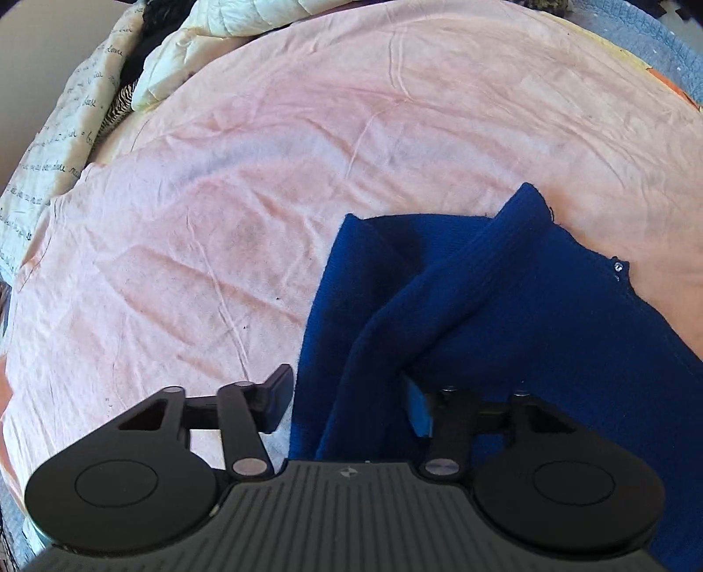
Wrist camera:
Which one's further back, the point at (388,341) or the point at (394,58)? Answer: point at (394,58)
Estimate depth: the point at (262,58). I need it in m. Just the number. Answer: 0.284
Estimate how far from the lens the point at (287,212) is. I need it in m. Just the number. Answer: 0.203
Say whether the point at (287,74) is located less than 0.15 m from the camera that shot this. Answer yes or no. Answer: no
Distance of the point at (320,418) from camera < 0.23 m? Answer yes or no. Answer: yes
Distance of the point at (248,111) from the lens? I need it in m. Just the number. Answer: 0.245
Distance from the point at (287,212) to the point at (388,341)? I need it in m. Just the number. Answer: 0.117
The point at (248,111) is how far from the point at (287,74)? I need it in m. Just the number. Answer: 0.053
